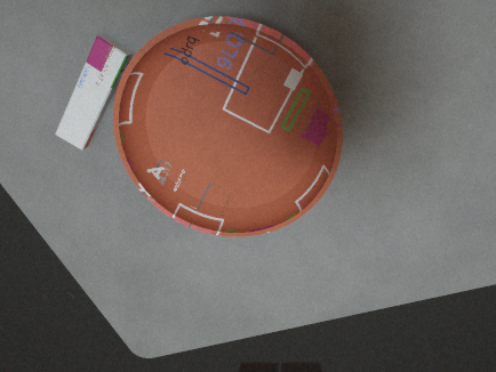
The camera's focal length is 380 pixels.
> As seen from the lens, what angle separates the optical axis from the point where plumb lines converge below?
roughly 28 degrees
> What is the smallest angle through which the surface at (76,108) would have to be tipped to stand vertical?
roughly 90 degrees
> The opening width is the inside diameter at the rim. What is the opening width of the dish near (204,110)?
roughly 122 mm
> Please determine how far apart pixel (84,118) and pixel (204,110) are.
roughly 71 mm
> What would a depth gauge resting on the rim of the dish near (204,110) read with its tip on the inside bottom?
roughly 15 mm
